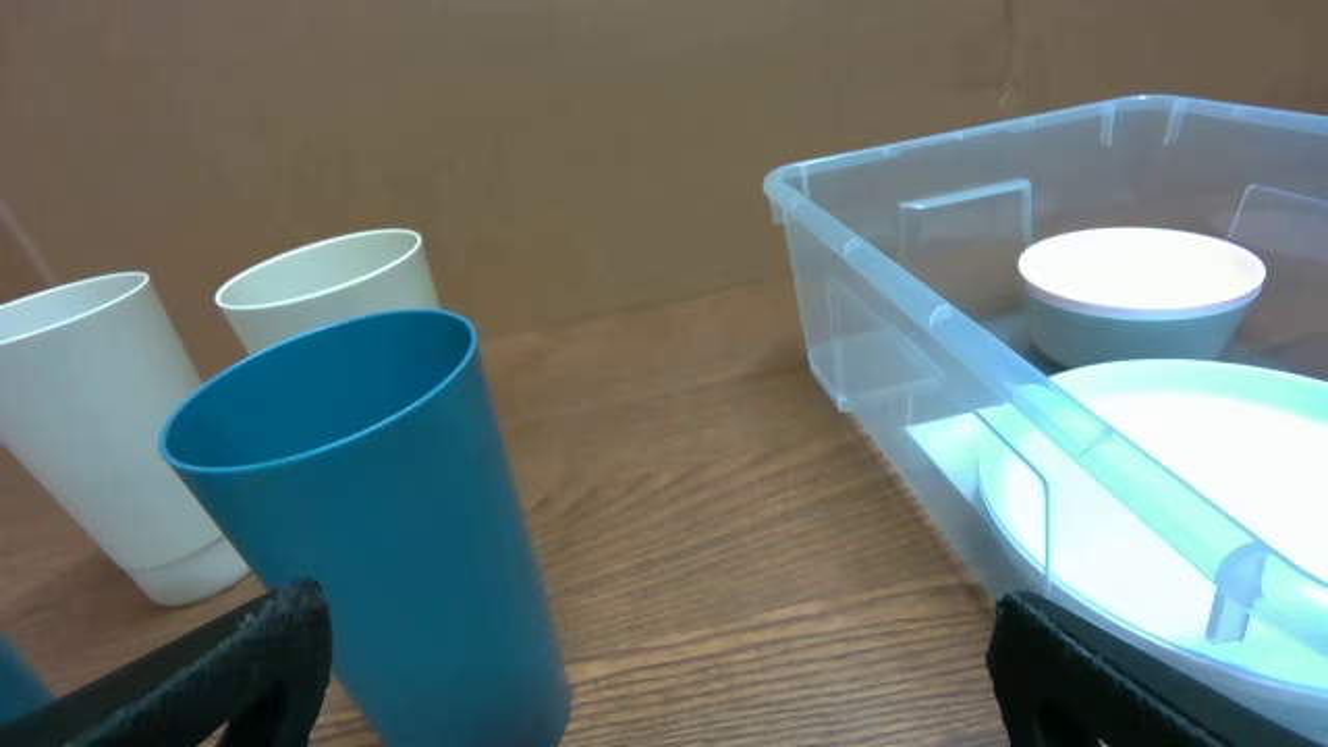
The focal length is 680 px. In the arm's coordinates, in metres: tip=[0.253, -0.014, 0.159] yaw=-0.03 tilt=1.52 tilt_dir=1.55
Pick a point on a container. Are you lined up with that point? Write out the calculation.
Container: pixel (916, 216)
Where the gripper would land if lowered vertically: below the picture
Gap right in the picture ≈ 0.154 m
Gap up in the picture ≈ 0.380 m
Picture right, in the arm's axes = (cos(yaw), sin(yaw)) = (cos(-0.03), sin(-0.03)) = (1.000, -0.030)
Picture up, in the arm's axes = (-sin(yaw), cos(yaw)) = (0.030, 1.000)
Move = gap right * picture right + gap up * picture up = 0.154 * (1.000, -0.030) + 0.380 * (0.030, 1.000) = (0.165, 0.375) m
Target = tip + move = (0.253, -0.014) + (0.165, 0.375) = (0.418, 0.361) m
Length of the move = sqrt(0.165^2 + 0.375^2) = 0.410 m
Lined up (within 0.02 m)? 0.410 >= 0.02, so no
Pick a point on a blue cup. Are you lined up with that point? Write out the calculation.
Blue cup: pixel (430, 561)
Where the gripper would land if lowered vertically: below the picture
Gap right in the picture ≈ -0.075 m
Gap up in the picture ≈ 0.073 m
Picture right, in the arm's axes = (cos(yaw), sin(yaw)) = (cos(-0.03), sin(-0.03)) = (1.000, -0.030)
Picture up, in the arm's axes = (-sin(yaw), cos(yaw)) = (0.030, 1.000)
Move = gap right * picture right + gap up * picture up = -0.075 * (1.000, -0.030) + 0.073 * (0.030, 1.000) = (-0.073, 0.075) m
Target = tip + move = (0.253, -0.014) + (-0.073, 0.075) = (0.180, 0.061) m
Length of the move = sqrt((-0.073)^2 + 0.075^2) = 0.105 m
Lined up (within 0.02 m)? 0.105 >= 0.02, so no
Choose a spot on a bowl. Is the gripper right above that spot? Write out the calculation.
Bowl: pixel (1136, 291)
Where the gripper would land if lowered vertically: below the picture
Gap right in the picture ≈ 0.248 m
Gap up in the picture ≈ 0.285 m
Picture right, in the arm's axes = (cos(yaw), sin(yaw)) = (cos(-0.03), sin(-0.03)) = (1.000, -0.030)
Picture up, in the arm's axes = (-sin(yaw), cos(yaw)) = (0.030, 1.000)
Move = gap right * picture right + gap up * picture up = 0.248 * (1.000, -0.030) + 0.285 * (0.030, 1.000) = (0.257, 0.278) m
Target = tip + move = (0.253, -0.014) + (0.257, 0.278) = (0.510, 0.264) m
Length of the move = sqrt(0.257^2 + 0.278^2) = 0.379 m
Lined up (within 0.02 m)? 0.379 >= 0.02, so no
